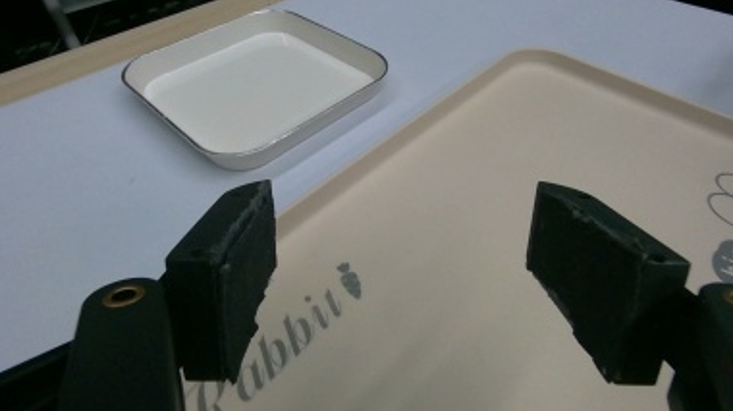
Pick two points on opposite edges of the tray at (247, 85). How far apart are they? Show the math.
True size ≈ 15.6 cm
Edge pixels: (169, 123), (365, 47)
Apparent size = √((365 - 169)² + (123 - 47)²) = 210 px
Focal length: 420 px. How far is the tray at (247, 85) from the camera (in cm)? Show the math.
Distance = focal length × true size / apparent size = 420 × 15.6 / 210 = 31.2 cm
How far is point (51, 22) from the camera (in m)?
1.371
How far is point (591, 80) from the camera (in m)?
0.318
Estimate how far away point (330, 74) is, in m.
0.337
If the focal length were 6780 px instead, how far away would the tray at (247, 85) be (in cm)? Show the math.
Distance = focal length × true size / apparent size = 6780 × 15.6 / 210 = 503.7 cm
